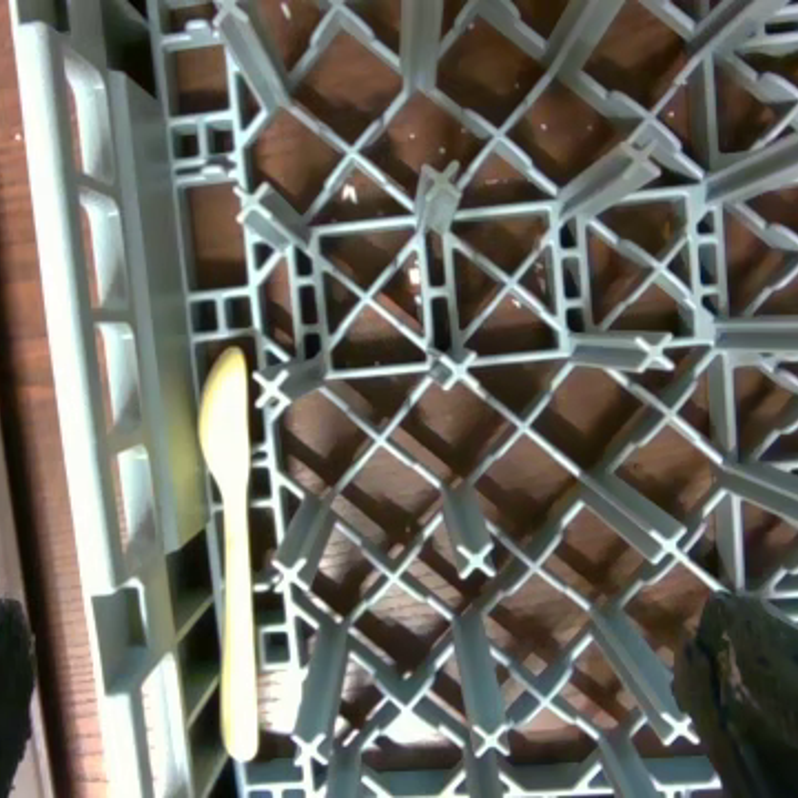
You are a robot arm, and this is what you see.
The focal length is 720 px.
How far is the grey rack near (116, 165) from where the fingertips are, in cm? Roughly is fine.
19 cm
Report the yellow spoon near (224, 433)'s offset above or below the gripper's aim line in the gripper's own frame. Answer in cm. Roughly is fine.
5 cm down
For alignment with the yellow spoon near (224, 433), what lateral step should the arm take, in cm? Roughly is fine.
5 cm left
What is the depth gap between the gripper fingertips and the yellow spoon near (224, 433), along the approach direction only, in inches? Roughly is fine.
6 in
